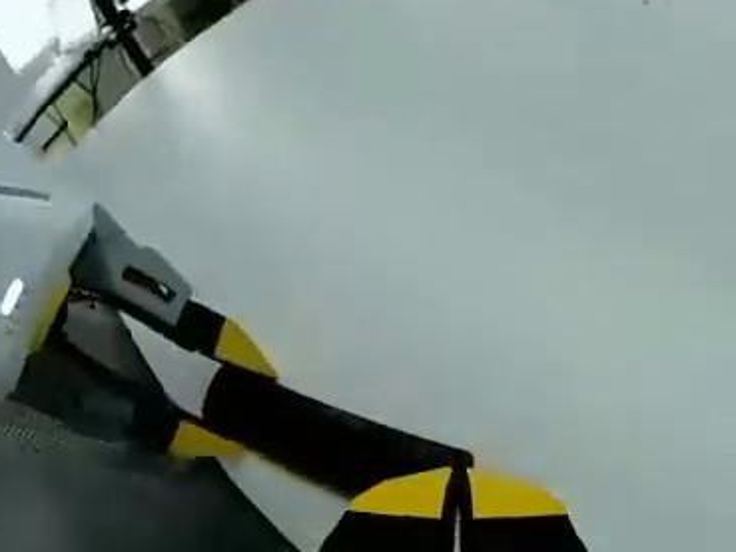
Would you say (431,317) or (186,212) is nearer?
(431,317)

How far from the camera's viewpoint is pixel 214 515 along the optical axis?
7.72 inches

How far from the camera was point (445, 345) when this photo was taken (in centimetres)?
20.9

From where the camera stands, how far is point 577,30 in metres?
0.323

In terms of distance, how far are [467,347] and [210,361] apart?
161 mm

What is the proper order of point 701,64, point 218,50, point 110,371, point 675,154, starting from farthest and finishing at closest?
1. point 218,50
2. point 701,64
3. point 675,154
4. point 110,371

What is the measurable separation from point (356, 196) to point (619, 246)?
0.565 feet

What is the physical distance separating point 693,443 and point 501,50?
34.9cm

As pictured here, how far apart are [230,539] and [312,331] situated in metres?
0.128

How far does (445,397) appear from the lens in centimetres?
19.6

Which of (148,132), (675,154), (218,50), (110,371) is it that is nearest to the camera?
(110,371)

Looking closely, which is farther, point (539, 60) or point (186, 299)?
point (539, 60)

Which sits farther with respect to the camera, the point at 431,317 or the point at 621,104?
the point at 621,104

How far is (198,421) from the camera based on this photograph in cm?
19.9

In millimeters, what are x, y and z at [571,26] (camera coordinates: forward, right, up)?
(330, 190, 252)

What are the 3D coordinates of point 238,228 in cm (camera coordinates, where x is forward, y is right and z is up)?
(30.8, -9.9, 3.5)

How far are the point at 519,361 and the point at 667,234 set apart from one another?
0.384 ft

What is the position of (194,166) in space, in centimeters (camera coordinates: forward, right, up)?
(38.3, -17.5, 10.5)

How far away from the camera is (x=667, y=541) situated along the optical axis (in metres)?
0.123

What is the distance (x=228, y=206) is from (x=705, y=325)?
1.109 ft

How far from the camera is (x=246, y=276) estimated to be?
280 millimetres

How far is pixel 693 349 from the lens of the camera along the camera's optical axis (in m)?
0.160

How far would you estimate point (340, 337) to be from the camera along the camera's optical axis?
0.232 metres
